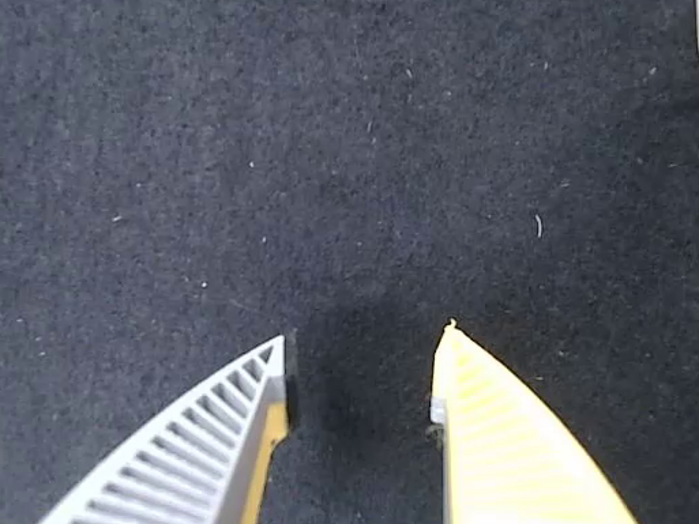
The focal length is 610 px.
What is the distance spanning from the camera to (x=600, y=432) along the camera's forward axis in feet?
0.460

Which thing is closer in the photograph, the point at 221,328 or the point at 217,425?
the point at 217,425

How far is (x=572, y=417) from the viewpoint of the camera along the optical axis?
0.141 metres

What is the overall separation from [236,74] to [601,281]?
9.9 cm

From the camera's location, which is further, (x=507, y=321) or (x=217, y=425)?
(x=507, y=321)

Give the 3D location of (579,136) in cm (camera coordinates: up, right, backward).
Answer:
(2.9, 5.4, -14.5)

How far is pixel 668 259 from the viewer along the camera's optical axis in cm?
14.3

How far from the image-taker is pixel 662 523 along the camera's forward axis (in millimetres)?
138

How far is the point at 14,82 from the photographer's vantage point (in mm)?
152

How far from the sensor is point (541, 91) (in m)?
0.146

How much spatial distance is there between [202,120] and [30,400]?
0.257ft

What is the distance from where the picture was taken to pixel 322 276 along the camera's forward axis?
0.475ft

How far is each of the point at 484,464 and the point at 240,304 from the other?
0.072 metres

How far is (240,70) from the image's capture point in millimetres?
150

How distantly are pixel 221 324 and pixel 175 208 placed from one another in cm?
3.0

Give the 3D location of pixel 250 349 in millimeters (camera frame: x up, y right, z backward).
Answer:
(-21, -23, -144)

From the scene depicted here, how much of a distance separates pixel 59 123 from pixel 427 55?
0.091 m

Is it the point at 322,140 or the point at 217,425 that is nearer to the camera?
the point at 217,425

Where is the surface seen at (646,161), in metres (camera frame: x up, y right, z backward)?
(0.023, 0.069, -0.144)

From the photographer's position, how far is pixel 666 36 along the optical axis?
146mm

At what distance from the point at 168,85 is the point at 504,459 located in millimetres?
115
